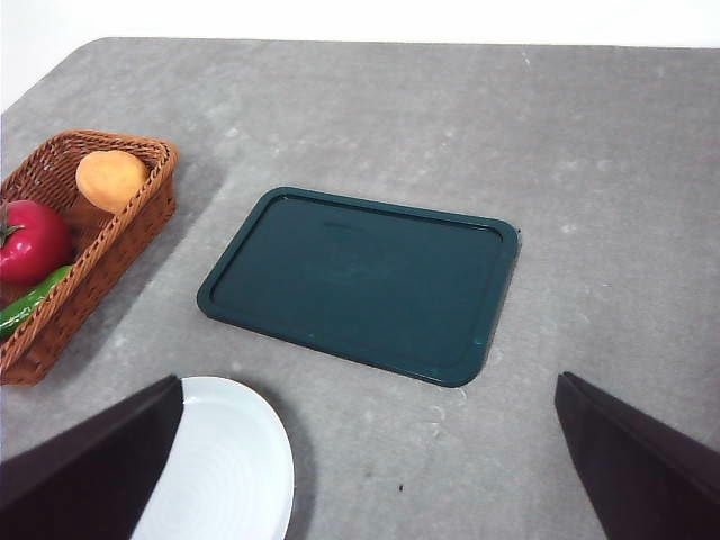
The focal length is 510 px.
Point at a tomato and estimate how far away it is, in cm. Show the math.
Pixel: (36, 246)
Opposite edges: (35, 282), (36, 203)
Size in pixels = sqrt((36 - 35)^2 + (282 - 203)^2) = 79 px
Actual size: about 7.8 cm
Distance from the camera = focal length * actual size / size in pixels = 510 * 7.8 / 79 = 50.4 cm
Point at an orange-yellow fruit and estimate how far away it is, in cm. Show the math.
Pixel: (108, 177)
Opposite edges: (88, 200), (128, 153)
Size in pixels = sqrt((128 - 88)^2 + (200 - 153)^2) = 62 px
Actual size: about 6.3 cm
Distance from the camera = focal length * actual size / size in pixels = 510 * 6.3 / 62 = 51.8 cm
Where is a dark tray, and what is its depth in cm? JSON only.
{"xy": [390, 287], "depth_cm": 43.3}
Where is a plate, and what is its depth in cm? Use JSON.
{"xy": [226, 484], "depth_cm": 36.2}
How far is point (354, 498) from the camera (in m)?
0.342
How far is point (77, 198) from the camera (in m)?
0.596
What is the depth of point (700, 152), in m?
0.458
